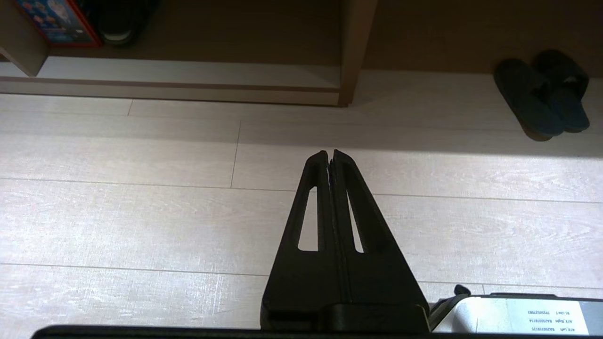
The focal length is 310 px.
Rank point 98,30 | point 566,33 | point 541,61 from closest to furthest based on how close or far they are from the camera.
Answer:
point 98,30 → point 541,61 → point 566,33

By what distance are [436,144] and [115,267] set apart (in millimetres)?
823

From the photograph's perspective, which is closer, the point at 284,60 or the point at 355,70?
the point at 355,70

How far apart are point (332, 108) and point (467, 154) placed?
0.370 meters

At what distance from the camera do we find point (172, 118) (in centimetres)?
82.5

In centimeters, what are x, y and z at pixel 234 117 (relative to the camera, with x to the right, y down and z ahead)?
(-18.6, -14.4, 82.8)

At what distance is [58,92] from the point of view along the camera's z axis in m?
0.830

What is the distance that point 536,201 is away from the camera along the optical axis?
2.409ft

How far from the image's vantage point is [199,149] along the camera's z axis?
787 mm

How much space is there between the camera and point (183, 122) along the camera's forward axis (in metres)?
0.822

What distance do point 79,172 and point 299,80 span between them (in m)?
0.599

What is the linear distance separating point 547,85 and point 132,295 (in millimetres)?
1144

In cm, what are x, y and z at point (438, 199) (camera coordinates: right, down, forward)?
(32.6, 6.8, 73.6)

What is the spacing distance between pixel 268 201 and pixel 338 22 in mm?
545

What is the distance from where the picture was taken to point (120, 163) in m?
0.769

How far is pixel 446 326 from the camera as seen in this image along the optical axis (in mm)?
402

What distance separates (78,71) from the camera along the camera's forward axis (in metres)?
0.790

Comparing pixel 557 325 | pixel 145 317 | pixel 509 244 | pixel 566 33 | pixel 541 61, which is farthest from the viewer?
pixel 566 33

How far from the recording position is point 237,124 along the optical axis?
2.692 feet

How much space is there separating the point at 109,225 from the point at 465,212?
0.837 m

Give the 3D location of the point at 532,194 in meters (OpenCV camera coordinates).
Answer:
(0.557, 0.057, 0.742)

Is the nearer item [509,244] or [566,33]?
[509,244]
